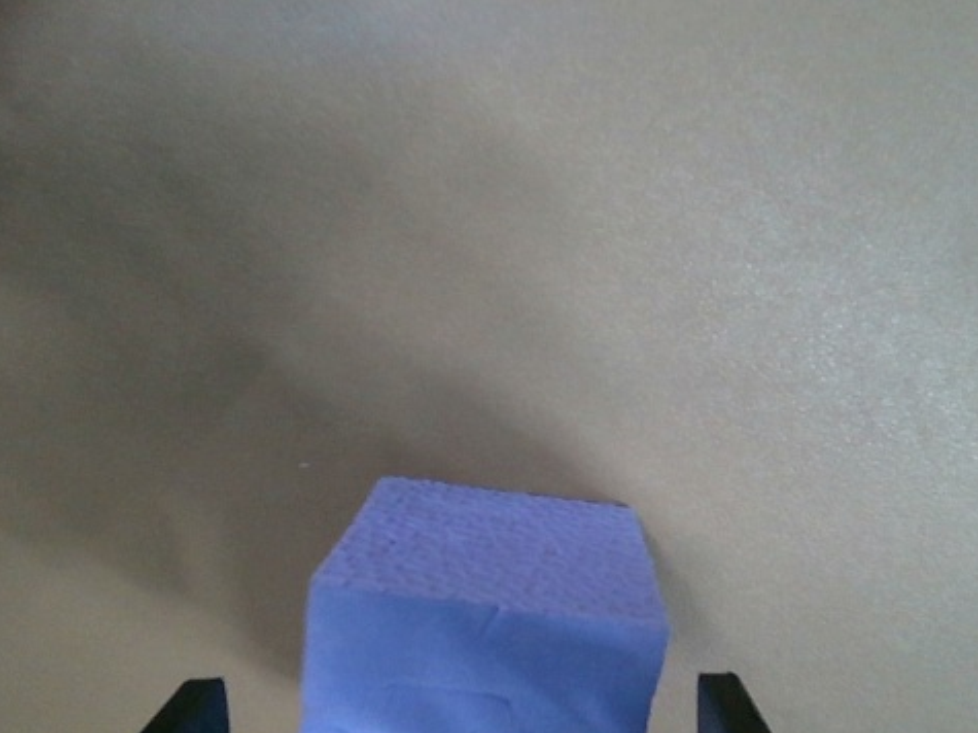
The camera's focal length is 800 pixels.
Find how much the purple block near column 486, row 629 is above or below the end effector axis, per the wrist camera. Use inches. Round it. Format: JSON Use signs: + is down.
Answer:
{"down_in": -1}
